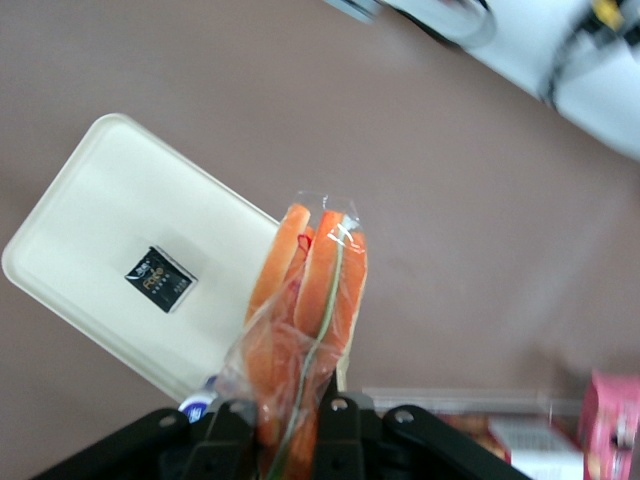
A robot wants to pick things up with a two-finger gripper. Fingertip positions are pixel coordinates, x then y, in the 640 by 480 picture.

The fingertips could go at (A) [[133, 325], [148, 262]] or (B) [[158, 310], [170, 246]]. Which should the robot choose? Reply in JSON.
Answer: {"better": "B", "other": "finger_hits_object"}

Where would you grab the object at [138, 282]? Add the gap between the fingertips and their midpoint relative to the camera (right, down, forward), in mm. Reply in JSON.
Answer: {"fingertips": [[144, 303], [187, 252]], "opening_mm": 88, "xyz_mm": [-209, 50, 507]}

